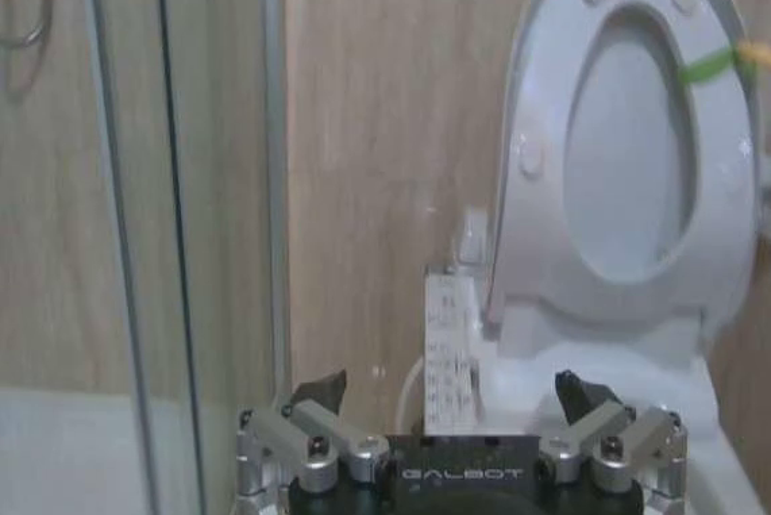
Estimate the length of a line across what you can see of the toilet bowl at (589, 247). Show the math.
Actual size ≈ 46.3 cm
Edges: (461, 255), (755, 237)
Apparent size = √((755 - 461)² + (255 - 237)²) = 295 px
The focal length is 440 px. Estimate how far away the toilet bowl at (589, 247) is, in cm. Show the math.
Distance from the camera = focal length · actual size / apparent size = 440 · 46.3 / 295 = 69.1 cm
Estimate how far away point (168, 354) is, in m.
0.585
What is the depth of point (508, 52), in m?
0.901
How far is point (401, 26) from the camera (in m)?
0.893
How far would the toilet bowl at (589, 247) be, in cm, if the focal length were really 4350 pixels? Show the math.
Distance from the camera = focal length · actual size / apparent size = 4350 · 46.3 / 295 = 682.7 cm
